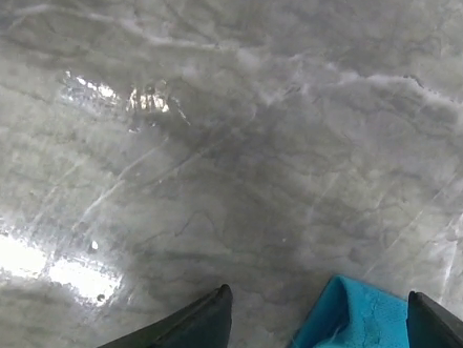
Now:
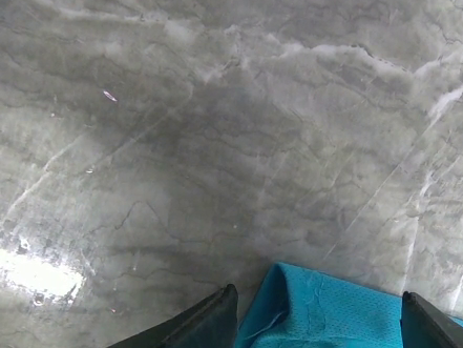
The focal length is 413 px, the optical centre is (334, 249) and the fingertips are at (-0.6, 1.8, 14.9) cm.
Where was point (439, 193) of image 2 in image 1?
out of view
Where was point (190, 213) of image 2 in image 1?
[244, 225]
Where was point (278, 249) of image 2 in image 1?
[322, 264]
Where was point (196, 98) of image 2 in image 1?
[258, 119]
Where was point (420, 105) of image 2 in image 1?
out of view
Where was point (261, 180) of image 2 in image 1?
[311, 197]
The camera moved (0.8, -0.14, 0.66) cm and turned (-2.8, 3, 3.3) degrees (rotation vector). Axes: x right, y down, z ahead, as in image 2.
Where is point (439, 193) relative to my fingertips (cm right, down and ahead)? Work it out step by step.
In image 1: out of view, so can't triangulate
Depth by eye ≈ 17.6 cm
Right of the camera = (x − centre x) × depth ÷ focal length = (439 − 334) × 17.6 ÷ 413 = 4.5 cm
Down from the camera = (y − centre y) × depth ÷ focal length = (193 − 249) × 17.6 ÷ 413 = -2.4 cm
From the fingertips = (right, down, depth) − fingertips = (4.5, -2.4, 17.6) − (-0.6, 1.8, 14.9) = (5.1, -4.2, 2.7) cm
Between the fingers? no
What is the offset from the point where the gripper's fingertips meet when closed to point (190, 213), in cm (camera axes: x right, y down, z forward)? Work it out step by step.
In image 1: (244, 225)
Lens distortion: small
Without the rotation = (244, 225) rotated by (2.8, -3, -3.3) degrees = (219, 210)
Disparity in x = 219 − 190 = 29 px
Pixels from centre = 219 − 334 = -115 px
Depth = (focal length × move right − pixels from centre × move ahead) ÷ disparity = (413 × 0.8 − (-115) × 0.66) ÷ 29 = (330.4 − (-75.9)) ÷ 29 = 406.3 ÷ 29 = 14.0 cm
Right of the camera = (x − centre x) × depth ÷ focal length = (190 − 334) × 14.0 ÷ 413 = -4.9 cm
Down from the camera = (y − centre y) × depth ÷ focal length = (213 − 249) × 14.0 ÷ 413 = -1.2 cm
From the fingertips = (right, down, depth) − fingertips = (-4.9, -1.2, 14.0) − (-0.6, 1.8, 14.9) = (-4.3, -3.0, -0.9) cm
Between the fingers? no
